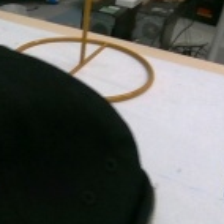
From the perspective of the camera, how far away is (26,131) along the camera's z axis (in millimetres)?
139

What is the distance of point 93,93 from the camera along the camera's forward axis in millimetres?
180

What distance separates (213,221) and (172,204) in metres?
0.025

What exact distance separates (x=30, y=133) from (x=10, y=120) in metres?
0.013

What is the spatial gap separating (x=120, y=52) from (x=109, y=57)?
23 mm

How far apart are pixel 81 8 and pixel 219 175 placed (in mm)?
2684

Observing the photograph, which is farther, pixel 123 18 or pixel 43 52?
pixel 123 18

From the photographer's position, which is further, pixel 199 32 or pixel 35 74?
pixel 199 32

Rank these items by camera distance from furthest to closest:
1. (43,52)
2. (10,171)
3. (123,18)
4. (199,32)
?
(199,32)
(123,18)
(43,52)
(10,171)

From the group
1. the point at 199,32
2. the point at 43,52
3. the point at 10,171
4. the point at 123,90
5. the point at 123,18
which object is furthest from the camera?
the point at 199,32

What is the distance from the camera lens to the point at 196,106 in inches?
13.71

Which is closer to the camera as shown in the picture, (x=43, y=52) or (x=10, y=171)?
(x=10, y=171)

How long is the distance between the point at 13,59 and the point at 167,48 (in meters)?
1.841

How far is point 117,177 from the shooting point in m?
0.182

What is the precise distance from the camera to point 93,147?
175 mm

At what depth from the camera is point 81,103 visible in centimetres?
16.7

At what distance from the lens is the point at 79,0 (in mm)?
2994

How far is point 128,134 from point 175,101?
0.541 ft

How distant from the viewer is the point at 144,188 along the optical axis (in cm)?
19.0

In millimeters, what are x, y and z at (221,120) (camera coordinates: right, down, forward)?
(94, 8, 333)

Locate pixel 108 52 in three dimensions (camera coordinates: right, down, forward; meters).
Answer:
(-0.007, -0.072, 0.429)

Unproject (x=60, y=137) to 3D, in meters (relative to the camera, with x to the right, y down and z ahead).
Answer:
(-0.024, 0.012, 0.156)

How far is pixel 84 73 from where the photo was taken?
14.70 inches
